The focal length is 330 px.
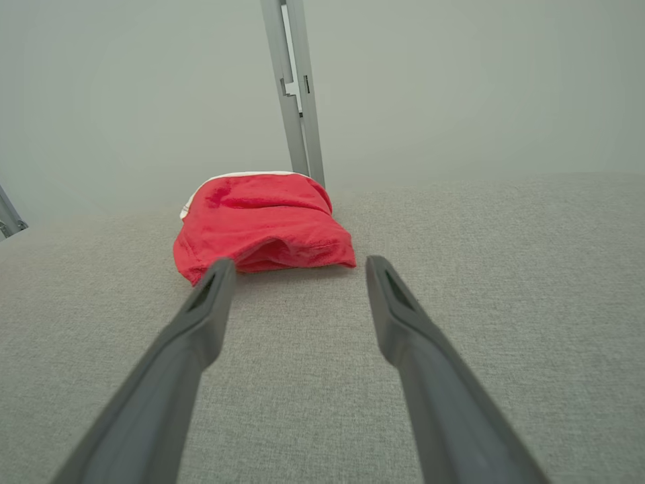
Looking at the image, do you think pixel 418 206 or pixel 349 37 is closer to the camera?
pixel 418 206

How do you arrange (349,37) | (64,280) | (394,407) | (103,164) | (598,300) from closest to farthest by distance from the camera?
(394,407)
(598,300)
(64,280)
(349,37)
(103,164)

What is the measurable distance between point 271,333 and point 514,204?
1.010 feet

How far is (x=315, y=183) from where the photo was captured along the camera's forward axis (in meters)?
0.380

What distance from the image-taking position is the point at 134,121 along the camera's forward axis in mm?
788

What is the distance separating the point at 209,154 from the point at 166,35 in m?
0.269

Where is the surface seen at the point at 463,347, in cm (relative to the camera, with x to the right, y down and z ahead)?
(9.5, 7.2, 23.3)

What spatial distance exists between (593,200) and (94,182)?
109.4 cm

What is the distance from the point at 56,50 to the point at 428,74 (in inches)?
33.43

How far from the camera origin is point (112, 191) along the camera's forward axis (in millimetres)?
908

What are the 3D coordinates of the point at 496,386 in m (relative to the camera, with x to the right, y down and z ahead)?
(0.104, 0.087, 0.209)

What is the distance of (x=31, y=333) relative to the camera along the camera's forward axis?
29.3 cm

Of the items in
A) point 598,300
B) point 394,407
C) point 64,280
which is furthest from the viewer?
point 64,280

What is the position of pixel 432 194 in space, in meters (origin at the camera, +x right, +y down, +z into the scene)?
(0.139, -0.060, 0.438)

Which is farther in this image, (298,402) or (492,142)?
(492,142)

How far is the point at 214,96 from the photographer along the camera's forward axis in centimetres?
73.7

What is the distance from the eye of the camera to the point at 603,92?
25.24 inches

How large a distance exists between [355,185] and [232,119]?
1.073 ft

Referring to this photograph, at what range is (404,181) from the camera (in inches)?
30.73

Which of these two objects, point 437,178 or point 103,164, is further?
point 103,164

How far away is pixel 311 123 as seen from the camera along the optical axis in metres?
0.738

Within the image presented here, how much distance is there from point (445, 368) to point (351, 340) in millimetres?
181

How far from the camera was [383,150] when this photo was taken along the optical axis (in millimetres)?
750
